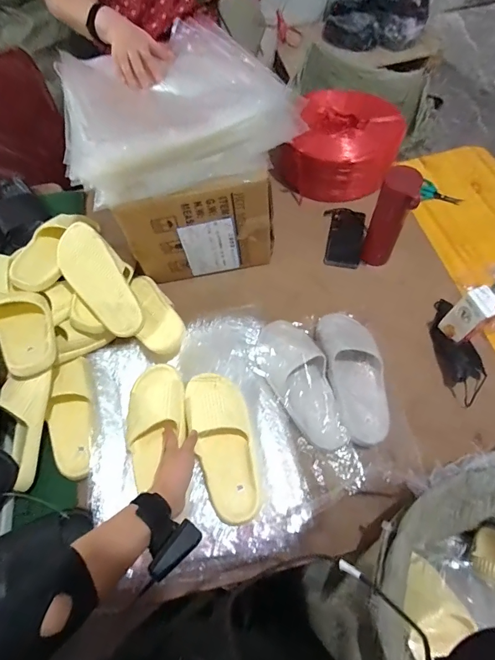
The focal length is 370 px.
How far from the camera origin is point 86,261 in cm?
70.9

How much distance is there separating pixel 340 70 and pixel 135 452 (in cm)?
129.6

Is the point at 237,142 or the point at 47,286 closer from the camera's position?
the point at 237,142

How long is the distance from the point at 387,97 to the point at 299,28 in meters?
1.171

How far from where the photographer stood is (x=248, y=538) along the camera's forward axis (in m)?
0.593

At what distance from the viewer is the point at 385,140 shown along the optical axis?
0.837 meters

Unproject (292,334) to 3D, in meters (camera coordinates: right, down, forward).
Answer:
(0.086, 0.009, 0.720)

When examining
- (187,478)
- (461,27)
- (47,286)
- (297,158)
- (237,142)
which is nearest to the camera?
(187,478)

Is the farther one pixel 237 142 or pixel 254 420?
pixel 254 420

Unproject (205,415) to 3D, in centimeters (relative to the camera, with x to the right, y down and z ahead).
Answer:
(-7.3, 15.0, 65.7)

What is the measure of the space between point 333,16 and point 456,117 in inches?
31.73

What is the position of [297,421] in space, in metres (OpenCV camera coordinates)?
(0.086, 0.156, 0.641)

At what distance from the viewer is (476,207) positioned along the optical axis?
866 millimetres

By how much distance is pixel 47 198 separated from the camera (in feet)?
3.091

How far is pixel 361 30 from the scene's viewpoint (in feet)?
6.177

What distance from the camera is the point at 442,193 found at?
90.0 centimetres

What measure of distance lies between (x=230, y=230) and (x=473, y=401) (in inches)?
21.54

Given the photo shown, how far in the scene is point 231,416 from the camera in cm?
65.8

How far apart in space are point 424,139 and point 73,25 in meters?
0.956

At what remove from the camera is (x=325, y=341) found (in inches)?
26.87

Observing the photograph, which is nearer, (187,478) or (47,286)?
(187,478)

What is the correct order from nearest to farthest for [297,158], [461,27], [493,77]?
[297,158]
[493,77]
[461,27]

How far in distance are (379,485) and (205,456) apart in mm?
293
